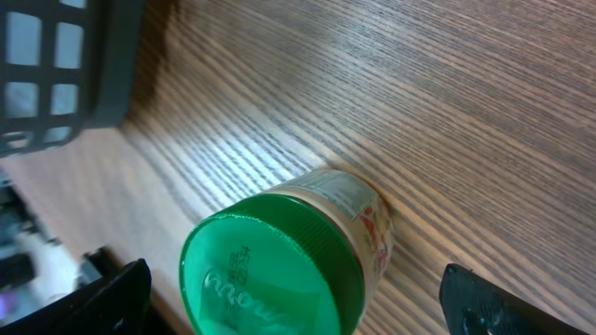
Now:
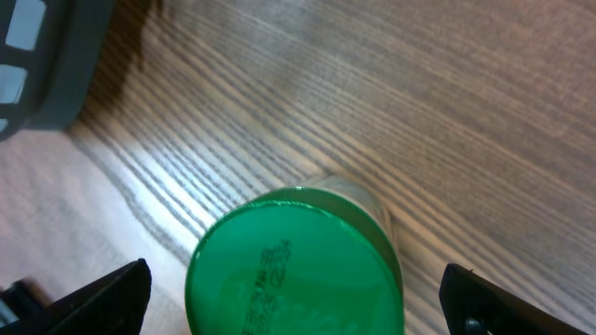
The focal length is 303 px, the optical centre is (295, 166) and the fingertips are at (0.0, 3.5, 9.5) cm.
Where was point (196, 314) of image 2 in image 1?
[189, 298]
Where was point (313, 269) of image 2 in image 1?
[268, 273]
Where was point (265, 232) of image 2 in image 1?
[230, 238]
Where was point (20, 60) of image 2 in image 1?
[70, 77]
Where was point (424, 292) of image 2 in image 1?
[425, 283]
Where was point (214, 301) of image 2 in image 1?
[199, 289]
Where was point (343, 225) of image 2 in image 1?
[285, 238]
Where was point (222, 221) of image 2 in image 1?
[199, 227]
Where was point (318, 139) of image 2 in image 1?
[320, 132]
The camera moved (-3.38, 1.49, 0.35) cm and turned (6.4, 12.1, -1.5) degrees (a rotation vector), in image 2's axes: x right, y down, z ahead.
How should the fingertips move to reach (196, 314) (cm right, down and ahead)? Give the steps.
In image 1: (189, 298)
Lens distortion: small
Without the rotation = (189, 298) rotated by (-6.4, -12.1, 1.5) degrees = (96, 354)
Shift in x = 96 - 196 = -100 px
Pixels from centre = 96 - 295 = -199 px
Depth = (focal length * move right - pixels from centre * move ahead) / shift = (303 * (-3.38) - (-199) * 0.35) / (-100) = (-1024.14 - (-69.65)) / (-100) = -954.49 / (-100) = 9.5 cm
Right of the camera = (x - centre x) * depth / focal length = (196 - 295) * 9.5 / 303 = -3.1 cm
Down from the camera = (y - centre y) * depth / focal length = (314 - 166) * 9.5 / 303 = 4.6 cm
Offset = (right, down, depth) - fingertips = (-3.1, 4.6, 9.5) - (0.0, 3.5, 9.5) = (-3.1, 1.1, 0.0) cm
Between the fingers? maybe
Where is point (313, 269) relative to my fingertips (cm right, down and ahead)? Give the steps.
In image 1: (268, 273)
Lens distortion: small
Without the rotation = (268, 273) rotated by (-6.4, -12.1, 1.5) degrees = (195, 317)
Shift in x = 195 - 313 = -118 px
Pixels from centre = 195 - 295 = -100 px
Depth = (focal length * move right - pixels from centre * move ahead) / shift = (303 * (-3.38) - (-100) * 0.35) / (-118) = (-1024.14 - (-35)) / (-118) = -989.14 / (-118) = 8.4 cm
Right of the camera = (x - centre x) * depth / focal length = (313 - 295) * 8.4 / 303 = 0.5 cm
Down from the camera = (y - centre y) * depth / focal length = (269 - 166) * 8.4 / 303 = 2.9 cm
Offset = (right, down, depth) - fingertips = (0.5, 2.9, 8.4) - (0.0, 3.5, 9.5) = (0.5, -0.6, -1.1) cm
Between the fingers? maybe
